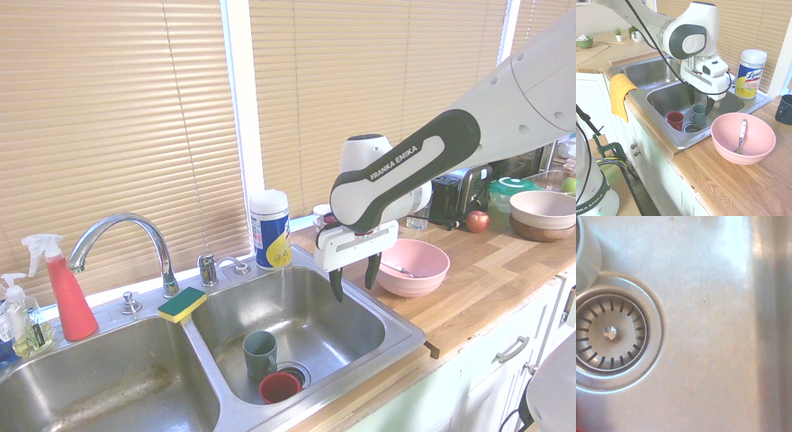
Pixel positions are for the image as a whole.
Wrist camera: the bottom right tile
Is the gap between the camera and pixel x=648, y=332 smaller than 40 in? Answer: yes
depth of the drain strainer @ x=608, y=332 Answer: ~41.1 cm
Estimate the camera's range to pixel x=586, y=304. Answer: ~41.0 cm
